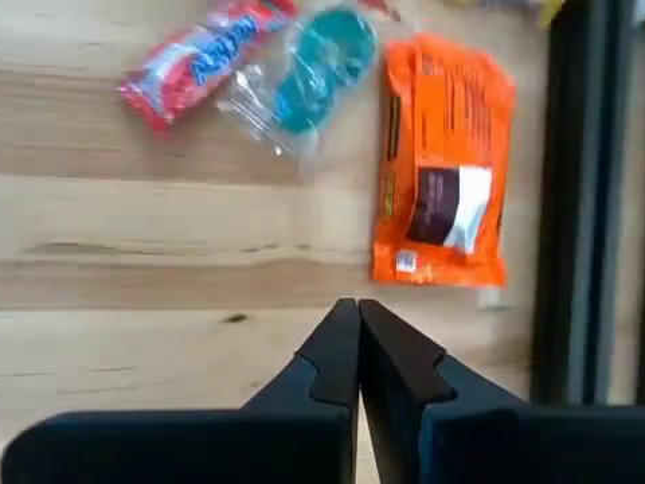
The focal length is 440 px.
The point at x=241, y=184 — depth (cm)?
I'd say 15.3 cm.
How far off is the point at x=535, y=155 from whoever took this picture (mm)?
Close to 175 mm.
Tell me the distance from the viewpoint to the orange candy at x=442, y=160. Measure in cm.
It's about 15.5 cm away.
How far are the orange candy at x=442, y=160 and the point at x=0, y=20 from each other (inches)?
They're about 5.9 in apart.
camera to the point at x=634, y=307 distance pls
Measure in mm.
The depth is 187 mm.
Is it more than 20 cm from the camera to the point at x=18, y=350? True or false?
False.
